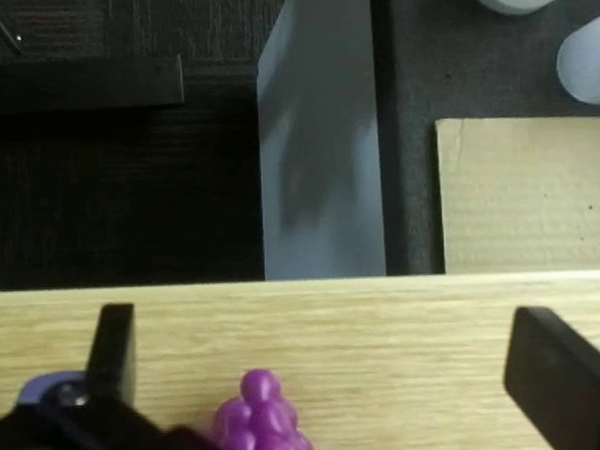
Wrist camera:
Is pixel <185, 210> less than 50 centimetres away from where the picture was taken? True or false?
false
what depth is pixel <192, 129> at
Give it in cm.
102.2 centimetres
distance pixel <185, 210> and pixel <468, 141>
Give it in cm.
60.9 centimetres
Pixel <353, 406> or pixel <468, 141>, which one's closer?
pixel <353, 406>
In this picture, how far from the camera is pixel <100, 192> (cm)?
98.1 centimetres
